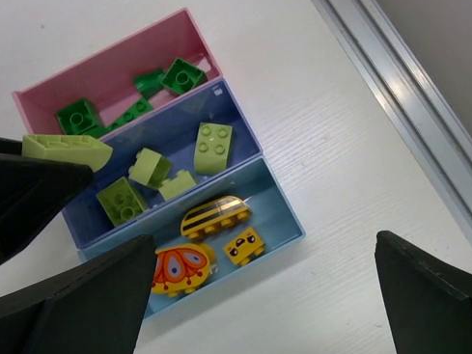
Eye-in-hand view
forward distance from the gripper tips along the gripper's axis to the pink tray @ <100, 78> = 23 centimeters
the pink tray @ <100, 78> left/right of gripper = left
